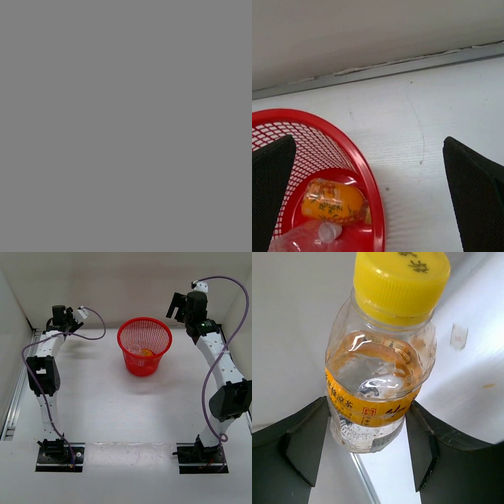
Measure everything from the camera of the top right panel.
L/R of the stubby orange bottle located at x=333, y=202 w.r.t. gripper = left
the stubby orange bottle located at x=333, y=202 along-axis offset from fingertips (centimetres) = 6.2
